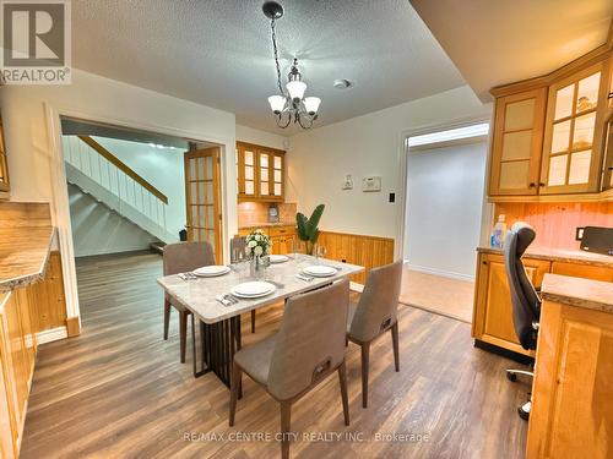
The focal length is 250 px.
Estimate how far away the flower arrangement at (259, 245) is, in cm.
176.6
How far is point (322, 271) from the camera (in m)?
1.861
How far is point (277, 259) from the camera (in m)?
2.265
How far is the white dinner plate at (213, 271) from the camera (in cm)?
183.8
